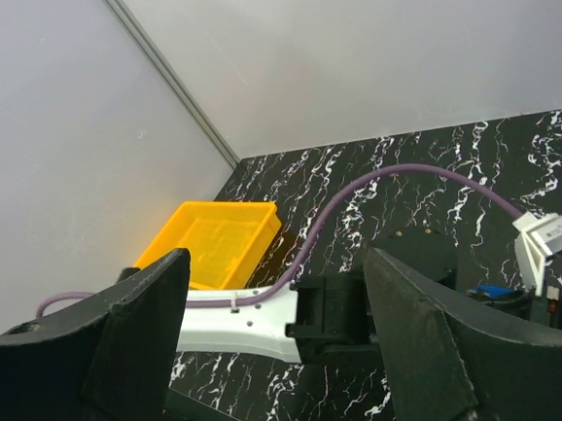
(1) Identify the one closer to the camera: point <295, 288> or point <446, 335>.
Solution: Point <446, 335> is nearer the lens.
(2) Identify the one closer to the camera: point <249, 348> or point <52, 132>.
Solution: Point <249, 348> is nearer the lens.
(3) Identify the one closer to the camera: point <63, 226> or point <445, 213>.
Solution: Point <445, 213> is nearer the lens.
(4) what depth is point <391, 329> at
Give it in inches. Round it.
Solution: About 5 in from the camera.
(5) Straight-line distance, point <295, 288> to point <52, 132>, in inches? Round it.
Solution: 31 in
